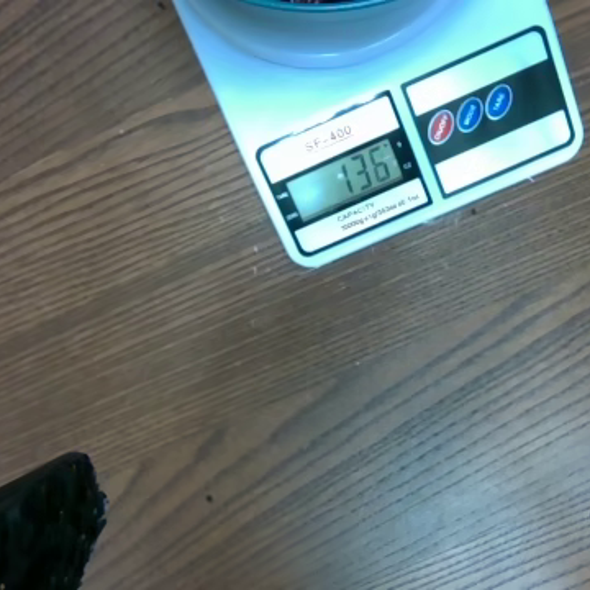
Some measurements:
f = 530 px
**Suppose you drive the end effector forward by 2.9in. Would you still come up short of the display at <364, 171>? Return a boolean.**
true

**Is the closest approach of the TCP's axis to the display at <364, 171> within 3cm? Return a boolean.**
true

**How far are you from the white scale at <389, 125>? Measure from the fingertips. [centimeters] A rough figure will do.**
19

